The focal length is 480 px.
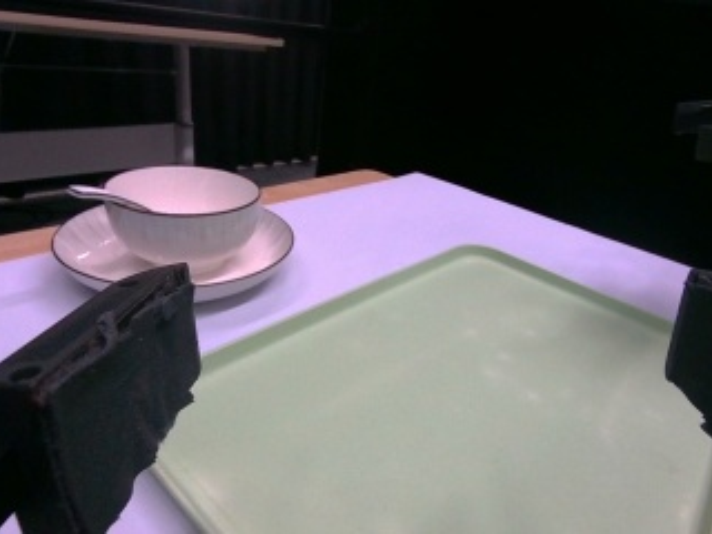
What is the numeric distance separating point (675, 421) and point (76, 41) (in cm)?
208.3

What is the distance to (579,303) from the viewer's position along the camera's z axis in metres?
0.431

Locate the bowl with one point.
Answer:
[183,212]

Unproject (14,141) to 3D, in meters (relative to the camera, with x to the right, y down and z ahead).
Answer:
(-1.068, -0.394, 1.577)

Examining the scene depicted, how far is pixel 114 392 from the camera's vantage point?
6.7 cm

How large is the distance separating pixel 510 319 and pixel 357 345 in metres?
0.140

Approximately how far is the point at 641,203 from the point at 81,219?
3.263 feet

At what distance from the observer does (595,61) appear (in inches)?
40.64

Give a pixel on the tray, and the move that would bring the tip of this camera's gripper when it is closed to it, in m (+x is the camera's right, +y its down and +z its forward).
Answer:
(472, 379), offset (0.062, 0.068, 0.208)

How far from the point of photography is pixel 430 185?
0.727 metres

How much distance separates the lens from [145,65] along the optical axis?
6.453ft

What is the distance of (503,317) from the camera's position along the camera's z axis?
1.300 feet

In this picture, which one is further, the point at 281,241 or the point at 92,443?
the point at 281,241

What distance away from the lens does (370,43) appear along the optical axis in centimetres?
156.5

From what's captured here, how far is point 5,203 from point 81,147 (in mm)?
454

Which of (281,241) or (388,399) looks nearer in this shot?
(388,399)

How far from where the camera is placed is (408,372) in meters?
0.321

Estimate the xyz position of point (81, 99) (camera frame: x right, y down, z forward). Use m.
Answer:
(-1.004, -0.616, 1.829)

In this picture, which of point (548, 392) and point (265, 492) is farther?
point (548, 392)
